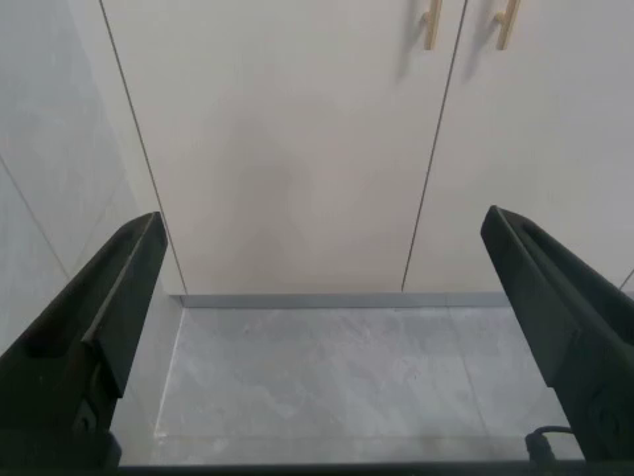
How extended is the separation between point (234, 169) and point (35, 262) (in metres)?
0.280

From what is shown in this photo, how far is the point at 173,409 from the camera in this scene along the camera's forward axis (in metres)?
0.716

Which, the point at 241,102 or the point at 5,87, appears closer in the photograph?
the point at 5,87

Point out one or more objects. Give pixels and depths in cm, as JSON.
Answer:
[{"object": "double cabinet doors", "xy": [311, 132], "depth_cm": 55.4}]

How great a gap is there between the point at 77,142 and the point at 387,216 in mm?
429

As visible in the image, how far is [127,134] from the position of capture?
1.748 ft

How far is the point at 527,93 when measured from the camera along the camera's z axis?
543mm

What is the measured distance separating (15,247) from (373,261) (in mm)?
516

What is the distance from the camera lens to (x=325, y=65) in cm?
49.7

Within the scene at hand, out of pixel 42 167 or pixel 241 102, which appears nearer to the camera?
pixel 42 167

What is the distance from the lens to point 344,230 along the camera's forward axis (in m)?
0.672

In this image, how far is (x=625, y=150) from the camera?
2.021 feet

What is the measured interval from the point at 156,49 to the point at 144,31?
0.071ft

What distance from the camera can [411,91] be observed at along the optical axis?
52.9 centimetres

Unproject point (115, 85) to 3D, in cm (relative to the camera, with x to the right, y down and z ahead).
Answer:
(-23.8, -18.1, 49.1)

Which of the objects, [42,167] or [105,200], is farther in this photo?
[105,200]

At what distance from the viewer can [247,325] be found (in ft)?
2.712

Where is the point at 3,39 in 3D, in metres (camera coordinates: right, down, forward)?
(-0.254, -0.161, 0.329)
